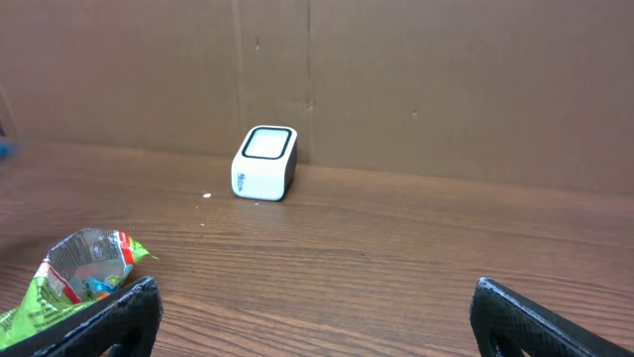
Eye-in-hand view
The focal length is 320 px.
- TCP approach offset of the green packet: 6.7in
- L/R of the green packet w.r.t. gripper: left
